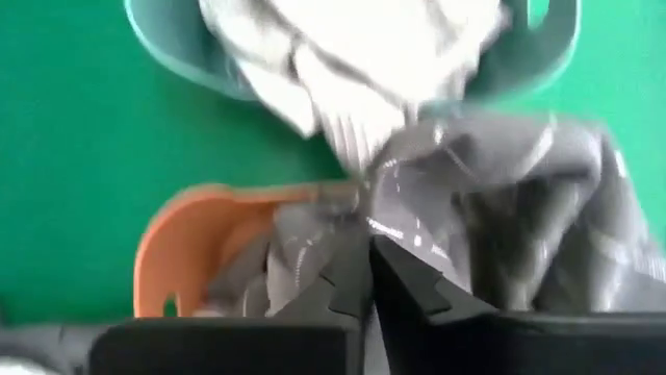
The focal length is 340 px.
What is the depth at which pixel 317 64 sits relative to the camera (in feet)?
0.745

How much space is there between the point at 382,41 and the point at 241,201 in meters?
0.149

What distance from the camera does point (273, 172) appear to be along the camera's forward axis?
30.8 centimetres

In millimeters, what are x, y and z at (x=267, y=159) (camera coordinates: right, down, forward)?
(-64, -27, 308)

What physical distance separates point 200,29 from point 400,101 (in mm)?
167

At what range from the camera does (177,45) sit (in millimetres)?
234

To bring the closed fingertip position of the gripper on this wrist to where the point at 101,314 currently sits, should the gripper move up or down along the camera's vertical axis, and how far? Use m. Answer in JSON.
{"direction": "down", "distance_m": 0.090}

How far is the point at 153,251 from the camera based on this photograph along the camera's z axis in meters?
0.192

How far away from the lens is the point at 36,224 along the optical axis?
29.1 centimetres

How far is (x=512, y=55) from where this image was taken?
0.828 feet

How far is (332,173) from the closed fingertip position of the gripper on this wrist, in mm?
205

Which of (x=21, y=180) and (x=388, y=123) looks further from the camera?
(x=21, y=180)

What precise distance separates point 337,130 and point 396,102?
4.9cm

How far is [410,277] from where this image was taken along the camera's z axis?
0.073 metres

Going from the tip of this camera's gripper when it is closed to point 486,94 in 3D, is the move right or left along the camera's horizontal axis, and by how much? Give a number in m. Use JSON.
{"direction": "right", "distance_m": 0.102}

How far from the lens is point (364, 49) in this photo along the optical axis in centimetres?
23.2

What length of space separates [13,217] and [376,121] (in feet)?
1.054

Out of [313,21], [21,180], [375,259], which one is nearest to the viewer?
[375,259]

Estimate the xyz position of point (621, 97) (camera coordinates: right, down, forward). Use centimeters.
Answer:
(29.3, -9.6, 34.5)

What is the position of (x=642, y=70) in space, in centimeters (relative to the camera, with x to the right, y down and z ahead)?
(31.7, -12.5, 34.8)

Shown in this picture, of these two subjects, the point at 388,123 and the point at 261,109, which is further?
the point at 261,109

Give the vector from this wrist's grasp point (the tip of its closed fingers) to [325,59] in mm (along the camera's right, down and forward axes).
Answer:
(-19, -107, 119)

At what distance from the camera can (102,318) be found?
291 mm

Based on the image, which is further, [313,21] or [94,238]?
[94,238]

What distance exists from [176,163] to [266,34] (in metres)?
0.147

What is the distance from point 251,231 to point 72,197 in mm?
171

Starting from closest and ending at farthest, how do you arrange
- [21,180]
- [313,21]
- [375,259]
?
1. [375,259]
2. [313,21]
3. [21,180]
